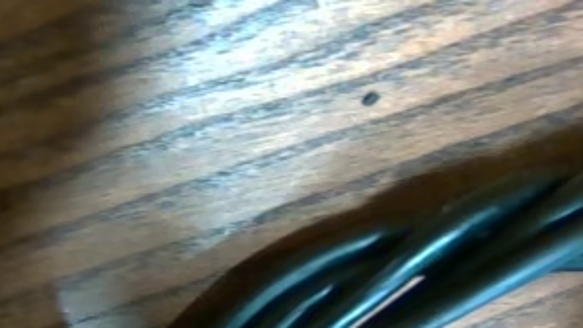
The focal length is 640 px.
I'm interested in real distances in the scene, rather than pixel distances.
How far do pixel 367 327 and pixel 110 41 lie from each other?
57 millimetres

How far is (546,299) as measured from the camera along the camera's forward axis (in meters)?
0.12

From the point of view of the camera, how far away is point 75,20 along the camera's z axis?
0.07 m

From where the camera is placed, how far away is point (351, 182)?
0.309 ft

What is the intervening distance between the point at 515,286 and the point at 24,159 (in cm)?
7.3

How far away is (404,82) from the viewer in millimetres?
91

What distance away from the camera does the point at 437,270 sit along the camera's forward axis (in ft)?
0.33

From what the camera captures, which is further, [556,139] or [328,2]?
[556,139]

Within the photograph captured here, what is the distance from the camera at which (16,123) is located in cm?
7.3

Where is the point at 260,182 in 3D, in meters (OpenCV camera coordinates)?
(-0.005, 0.003, 0.089)

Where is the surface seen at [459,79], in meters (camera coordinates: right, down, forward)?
(0.022, -0.012, 0.094)

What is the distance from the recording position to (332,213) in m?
0.10

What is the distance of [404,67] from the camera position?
0.297 ft

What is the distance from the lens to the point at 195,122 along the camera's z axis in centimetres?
8.2

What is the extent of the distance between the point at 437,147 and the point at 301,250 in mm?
25

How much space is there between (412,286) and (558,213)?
23 mm

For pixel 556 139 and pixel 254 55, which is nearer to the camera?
pixel 254 55

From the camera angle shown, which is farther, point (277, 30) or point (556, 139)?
point (556, 139)

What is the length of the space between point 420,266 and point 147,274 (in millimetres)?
40

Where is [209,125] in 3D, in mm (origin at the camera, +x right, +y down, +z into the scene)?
(-11, -5, 83)

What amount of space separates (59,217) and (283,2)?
0.130 feet
